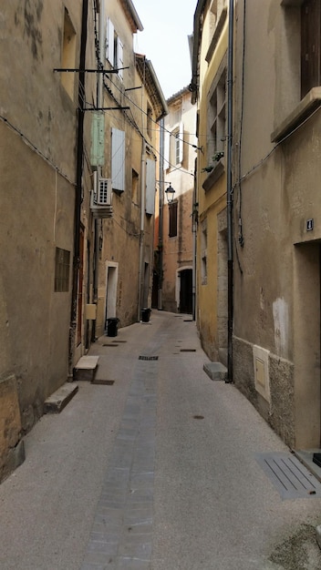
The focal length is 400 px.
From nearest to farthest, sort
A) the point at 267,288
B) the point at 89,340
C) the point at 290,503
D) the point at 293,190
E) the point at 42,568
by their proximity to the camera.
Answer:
the point at 42,568 < the point at 290,503 < the point at 293,190 < the point at 267,288 < the point at 89,340

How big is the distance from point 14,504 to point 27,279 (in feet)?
7.43

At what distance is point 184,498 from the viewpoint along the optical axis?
320cm

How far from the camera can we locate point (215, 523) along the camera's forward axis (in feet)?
9.39

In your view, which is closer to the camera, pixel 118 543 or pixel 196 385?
pixel 118 543

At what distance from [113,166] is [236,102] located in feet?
24.7

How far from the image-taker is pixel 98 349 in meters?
10.2

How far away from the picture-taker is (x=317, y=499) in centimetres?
314

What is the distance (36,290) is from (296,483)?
3386 millimetres

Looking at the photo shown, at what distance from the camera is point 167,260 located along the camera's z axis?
24.9m

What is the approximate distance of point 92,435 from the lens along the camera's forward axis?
453 centimetres

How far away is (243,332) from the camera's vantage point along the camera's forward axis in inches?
243

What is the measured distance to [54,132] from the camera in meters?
5.41

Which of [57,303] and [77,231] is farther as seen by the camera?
[77,231]

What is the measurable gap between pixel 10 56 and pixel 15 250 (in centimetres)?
187

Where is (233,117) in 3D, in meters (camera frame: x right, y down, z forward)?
(1.28, -2.94, 6.99)

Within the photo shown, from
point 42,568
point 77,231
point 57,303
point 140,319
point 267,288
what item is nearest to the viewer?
point 42,568

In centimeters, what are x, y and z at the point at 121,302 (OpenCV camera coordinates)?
(-149, 68, 1540)

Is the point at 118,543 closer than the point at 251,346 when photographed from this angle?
Yes

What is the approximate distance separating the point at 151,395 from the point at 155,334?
7.45 metres

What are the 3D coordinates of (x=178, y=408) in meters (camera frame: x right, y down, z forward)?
(0.25, 1.72, 5.57)

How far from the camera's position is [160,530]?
109 inches

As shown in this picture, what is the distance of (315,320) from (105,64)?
11.2 m
